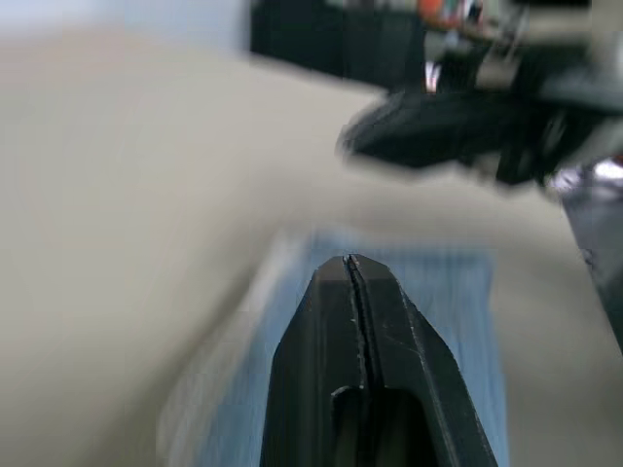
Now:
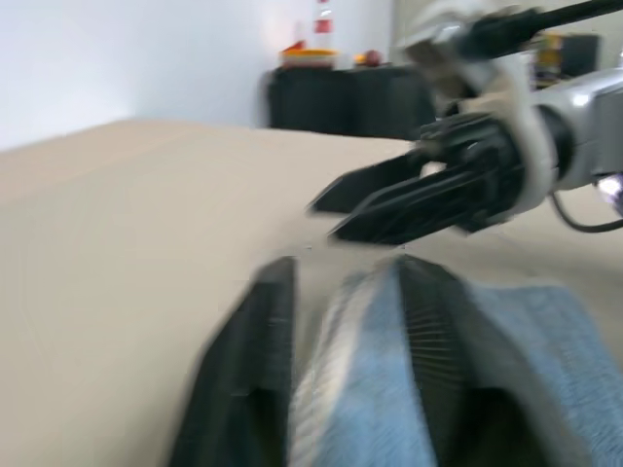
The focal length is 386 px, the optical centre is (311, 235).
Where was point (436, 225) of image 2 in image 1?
moved
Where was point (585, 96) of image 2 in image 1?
moved
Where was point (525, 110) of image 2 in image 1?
moved
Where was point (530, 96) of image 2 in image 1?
moved
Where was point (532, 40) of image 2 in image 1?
moved
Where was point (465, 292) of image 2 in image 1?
on the gripper
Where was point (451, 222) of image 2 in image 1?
moved
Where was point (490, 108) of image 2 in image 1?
moved
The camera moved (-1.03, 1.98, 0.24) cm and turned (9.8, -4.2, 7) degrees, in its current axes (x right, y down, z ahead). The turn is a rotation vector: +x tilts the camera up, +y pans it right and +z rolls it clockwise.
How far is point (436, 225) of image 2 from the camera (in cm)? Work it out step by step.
Match in image 1: it moved, so can't triangulate
Depth by eye: about 18.3 cm
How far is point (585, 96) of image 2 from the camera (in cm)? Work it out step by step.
Match in image 1: it moved, so can't triangulate
Depth by eye: about 19.5 cm
